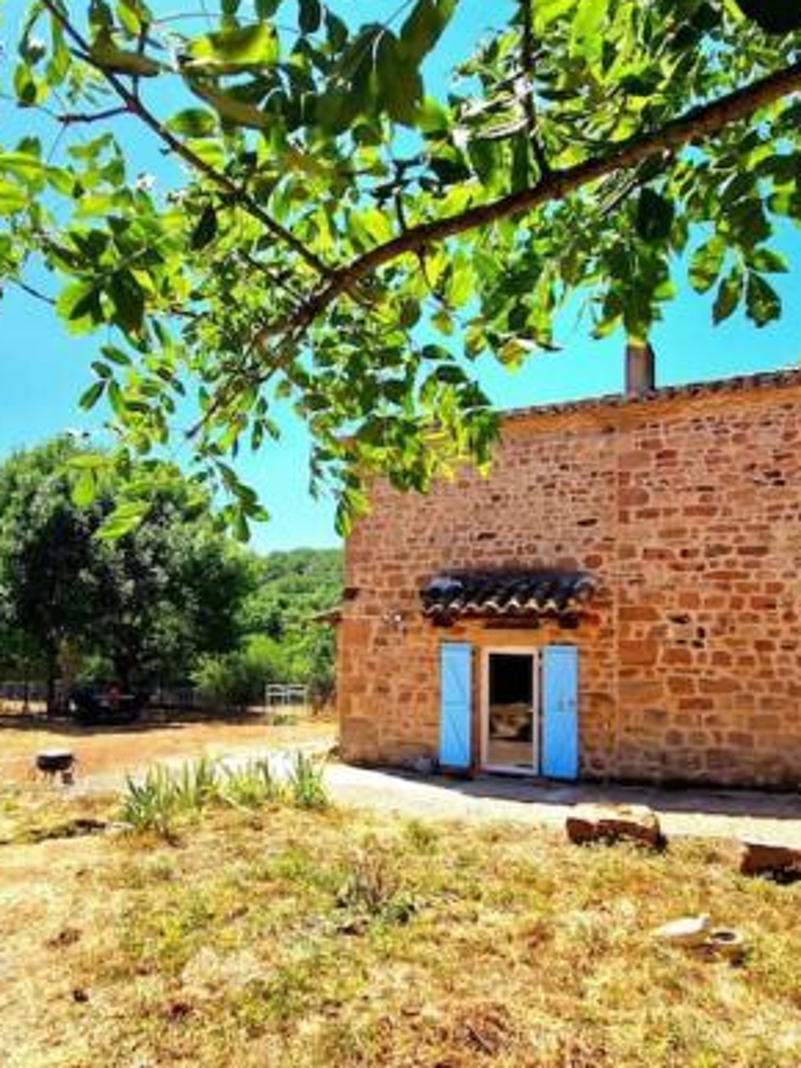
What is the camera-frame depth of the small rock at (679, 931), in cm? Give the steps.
Edge pixels: (653, 934), (713, 928)
Physical size across the line of sight ≈ 34.5 cm
Apparent size = √((713 − 653)² + (934 − 928)²) = 60 px
Focal length ≈ 730 px
Depth = focal length × physical size ÷ apparent size = 730 × 34.5 ÷ 60 = 419.8 cm
